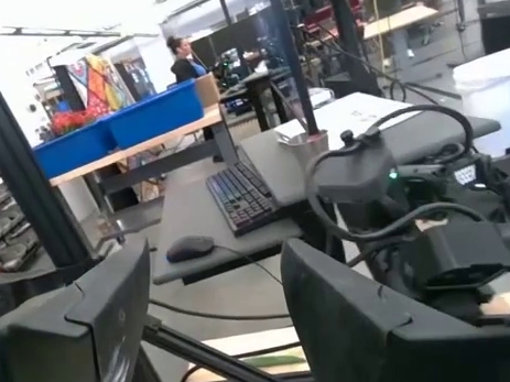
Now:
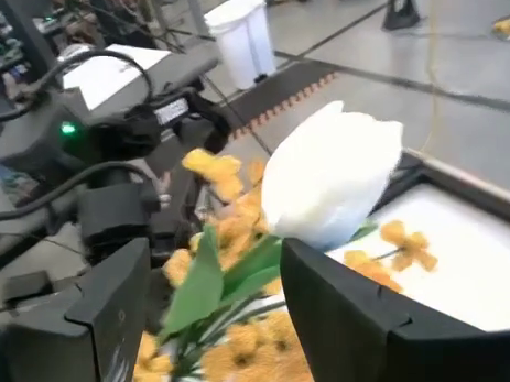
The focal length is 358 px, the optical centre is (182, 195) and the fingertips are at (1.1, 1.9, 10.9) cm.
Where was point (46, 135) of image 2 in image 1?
[380, 176]
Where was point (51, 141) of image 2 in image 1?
[381, 182]
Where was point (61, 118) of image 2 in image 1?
[389, 163]
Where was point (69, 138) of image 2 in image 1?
[392, 183]
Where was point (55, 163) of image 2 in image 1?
[376, 202]
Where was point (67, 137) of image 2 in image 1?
[391, 181]
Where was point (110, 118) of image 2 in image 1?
[419, 173]
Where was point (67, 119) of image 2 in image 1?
[392, 165]
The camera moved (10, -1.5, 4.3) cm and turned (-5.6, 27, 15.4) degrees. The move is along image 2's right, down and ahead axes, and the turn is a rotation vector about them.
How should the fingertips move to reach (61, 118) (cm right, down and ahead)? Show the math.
Same point in image 1: (389, 163)
Lens distortion: small
Corrected for the turn = (389, 163) rotated by (5.6, -27, -15.4) degrees = (186, 107)
Shift in x = 186 - 61 = 125 px
Pixels from centre = 186 - 182 = 4 px
Depth = (focal length * move right - pixels from centre * move ahead) / shift = (358 * 10 - 4 * 4.3) / 125 = (3580 - 17.2) / 125 = 3562.8 / 125 = 28.5 cm
Right of the camera = (x - centre x) * depth / focal length = (61 - 182) * 28.5 / 358 = -9.6 cm
Down from the camera = (y - centre y) * depth / focal length = (118 - 195) * 28.5 / 358 = -6.1 cm
Offset = (right, down, depth) - fingertips = (-9.6, -6.1, 28.5) - (1.1, 1.9, 10.9) = (-10.7, -8.0, 17.6) cm
Between the fingers? no
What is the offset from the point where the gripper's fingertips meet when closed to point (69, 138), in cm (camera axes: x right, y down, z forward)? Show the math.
Same point in image 1: (392, 183)
Lens distortion: small
Corrected for the turn = (392, 183) rotated by (5.6, -27, -15.4) degrees = (193, 124)
Shift in x = 193 - 69 = 124 px
Pixels from centre = 193 - 182 = 11 px
Depth = (focal length * move right - pixels from centre * move ahead) / shift = (358 * 10 - 11 * 4.3) / 124 = (3580 - 47.3) / 124 = 3532.7 / 124 = 28.5 cm
Right of the camera = (x - centre x) * depth / focal length = (69 - 182) * 28.5 / 358 = -9.0 cm
Down from the camera = (y - centre y) * depth / focal length = (138 - 195) * 28.5 / 358 = -4.5 cm
Offset = (right, down, depth) - fingertips = (-9.0, -4.5, 28.5) - (1.1, 1.9, 10.9) = (-10.1, -6.4, 17.6) cm
Between the fingers? no
